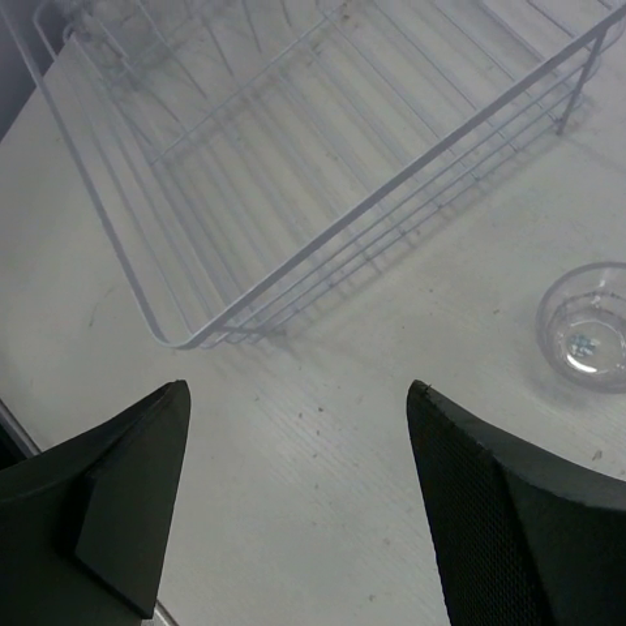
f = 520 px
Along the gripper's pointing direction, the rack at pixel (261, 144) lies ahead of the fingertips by 30.6 centimeters.
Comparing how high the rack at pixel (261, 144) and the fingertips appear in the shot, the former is higher.
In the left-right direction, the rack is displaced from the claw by 3.1 centimeters left.
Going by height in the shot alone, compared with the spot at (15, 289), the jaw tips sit lower.
